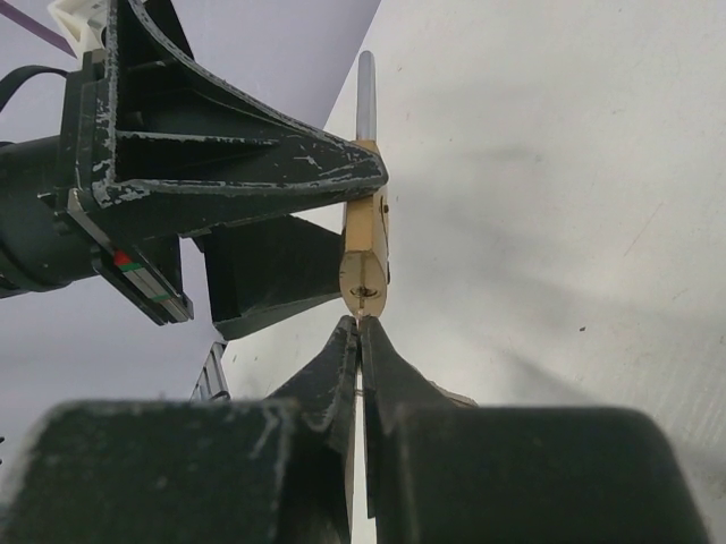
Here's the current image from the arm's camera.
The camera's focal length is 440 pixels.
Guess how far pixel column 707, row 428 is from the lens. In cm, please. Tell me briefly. Pixel column 707, row 428 sits 13.2 cm from the camera.
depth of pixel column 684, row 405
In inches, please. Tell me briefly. Relative to the camera, pixel column 684, row 405 sits at a depth of 5.5 in.
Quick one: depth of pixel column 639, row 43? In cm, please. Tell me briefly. The distance between the lens and pixel column 639, row 43 is 20.6 cm.
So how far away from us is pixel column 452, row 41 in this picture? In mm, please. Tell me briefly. Pixel column 452, row 41 appears at a camera distance of 374 mm.
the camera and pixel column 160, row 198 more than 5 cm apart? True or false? True.
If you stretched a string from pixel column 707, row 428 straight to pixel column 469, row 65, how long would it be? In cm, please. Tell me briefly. distance from pixel column 707, row 428 to pixel column 469, row 65 is roughly 29.0 cm
